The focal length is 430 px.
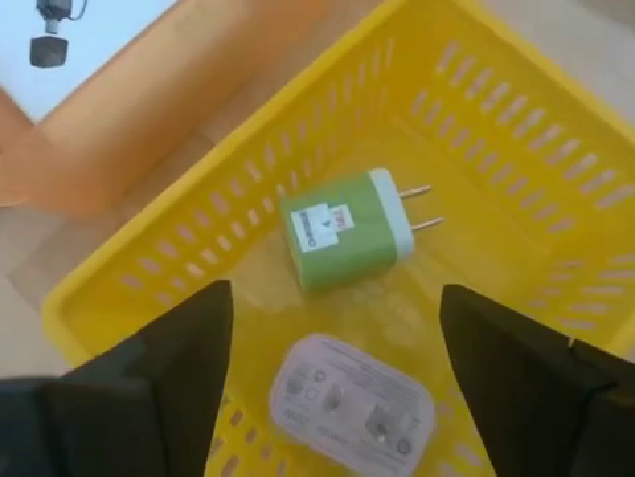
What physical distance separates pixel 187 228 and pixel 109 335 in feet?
0.13

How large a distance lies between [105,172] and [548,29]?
0.21 m

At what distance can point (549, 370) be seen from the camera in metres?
0.07

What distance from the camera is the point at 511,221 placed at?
182 millimetres

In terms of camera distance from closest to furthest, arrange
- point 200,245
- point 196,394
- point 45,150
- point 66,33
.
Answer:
1. point 196,394
2. point 45,150
3. point 200,245
4. point 66,33

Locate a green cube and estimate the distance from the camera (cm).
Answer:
[345,228], 14.9 cm

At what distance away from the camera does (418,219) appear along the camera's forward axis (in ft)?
0.59

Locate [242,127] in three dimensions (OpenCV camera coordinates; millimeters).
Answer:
(-23, -35, 135)

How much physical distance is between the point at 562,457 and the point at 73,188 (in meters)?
0.15

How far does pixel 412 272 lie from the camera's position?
0.17m

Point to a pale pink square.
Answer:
(351, 395)

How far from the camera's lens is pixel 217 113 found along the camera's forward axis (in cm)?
18.8

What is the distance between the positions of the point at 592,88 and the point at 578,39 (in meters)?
0.03

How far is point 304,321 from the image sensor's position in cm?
16.8

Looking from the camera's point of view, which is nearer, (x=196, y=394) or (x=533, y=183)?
(x=196, y=394)

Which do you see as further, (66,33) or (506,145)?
(66,33)

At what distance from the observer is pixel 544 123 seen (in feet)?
0.48

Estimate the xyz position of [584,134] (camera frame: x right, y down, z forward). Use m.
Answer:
(0.087, -0.034, 0.142)

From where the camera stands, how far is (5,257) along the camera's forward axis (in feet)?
0.55
